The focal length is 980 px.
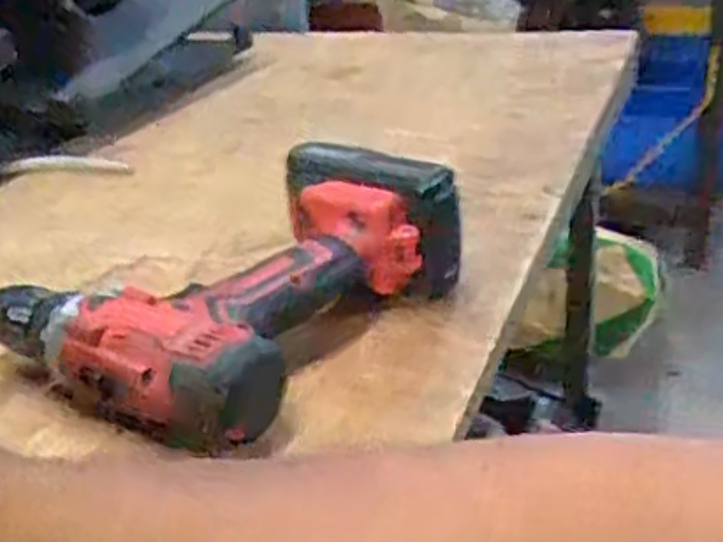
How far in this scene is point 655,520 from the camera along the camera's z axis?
301 mm

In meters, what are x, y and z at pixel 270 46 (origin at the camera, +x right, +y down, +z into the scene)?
(-0.105, -0.258, 1.124)

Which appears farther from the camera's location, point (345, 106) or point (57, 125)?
point (345, 106)

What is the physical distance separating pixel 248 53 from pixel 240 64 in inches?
0.77

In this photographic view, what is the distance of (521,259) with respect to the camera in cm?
59.2

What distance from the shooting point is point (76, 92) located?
826 millimetres

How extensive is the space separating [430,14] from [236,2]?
3.822 feet

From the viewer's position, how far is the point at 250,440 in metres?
0.430

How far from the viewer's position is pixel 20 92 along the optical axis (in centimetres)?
79.1

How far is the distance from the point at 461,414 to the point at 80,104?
0.518 m

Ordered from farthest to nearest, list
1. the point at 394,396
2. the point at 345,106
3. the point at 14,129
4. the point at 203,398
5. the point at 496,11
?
the point at 496,11 > the point at 345,106 > the point at 14,129 > the point at 394,396 > the point at 203,398

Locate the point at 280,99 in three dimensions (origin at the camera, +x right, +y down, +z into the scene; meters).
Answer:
(-0.080, -0.169, 0.966)

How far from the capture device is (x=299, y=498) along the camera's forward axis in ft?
1.085

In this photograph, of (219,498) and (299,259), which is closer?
(219,498)

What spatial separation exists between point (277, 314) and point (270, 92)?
537mm

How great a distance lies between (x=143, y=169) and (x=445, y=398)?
432 millimetres

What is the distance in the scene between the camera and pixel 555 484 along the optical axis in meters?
0.313

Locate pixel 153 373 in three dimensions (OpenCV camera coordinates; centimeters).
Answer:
(-9.0, 4.5, 42.2)

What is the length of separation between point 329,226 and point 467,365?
0.362 ft

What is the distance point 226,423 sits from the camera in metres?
0.428

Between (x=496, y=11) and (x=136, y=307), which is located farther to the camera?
(x=496, y=11)

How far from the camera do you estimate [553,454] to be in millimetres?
319

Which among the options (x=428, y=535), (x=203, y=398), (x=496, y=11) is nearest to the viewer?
(x=428, y=535)
